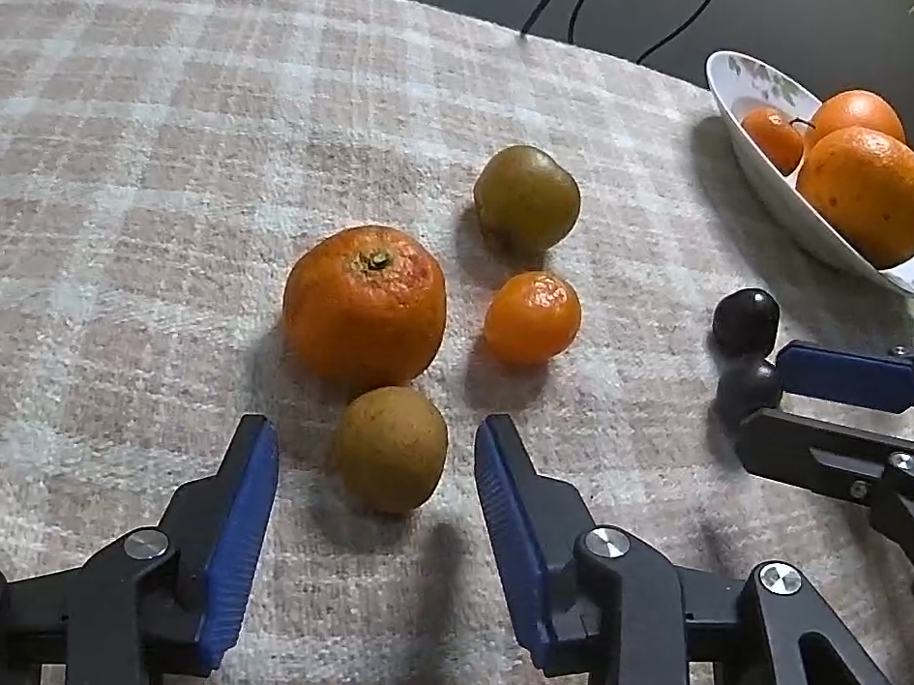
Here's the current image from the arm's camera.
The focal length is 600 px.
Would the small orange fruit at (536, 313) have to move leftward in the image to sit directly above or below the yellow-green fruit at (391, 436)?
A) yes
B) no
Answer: A
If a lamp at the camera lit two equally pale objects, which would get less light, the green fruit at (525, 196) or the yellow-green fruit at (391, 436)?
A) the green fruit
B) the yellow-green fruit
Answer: A
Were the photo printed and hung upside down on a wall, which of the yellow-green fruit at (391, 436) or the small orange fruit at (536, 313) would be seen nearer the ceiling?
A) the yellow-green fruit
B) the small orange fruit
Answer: A
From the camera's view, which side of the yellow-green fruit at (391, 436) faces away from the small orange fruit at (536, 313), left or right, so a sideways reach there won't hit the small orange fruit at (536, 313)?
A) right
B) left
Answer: B
